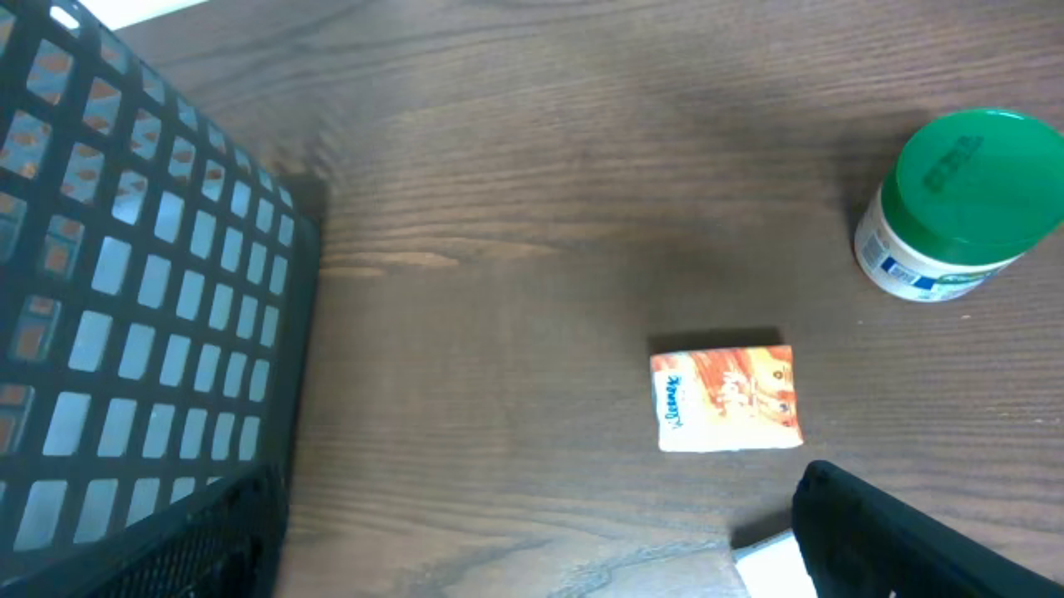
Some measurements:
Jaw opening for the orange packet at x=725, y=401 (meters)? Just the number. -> 0.070
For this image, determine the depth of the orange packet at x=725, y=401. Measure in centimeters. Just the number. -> 27.9
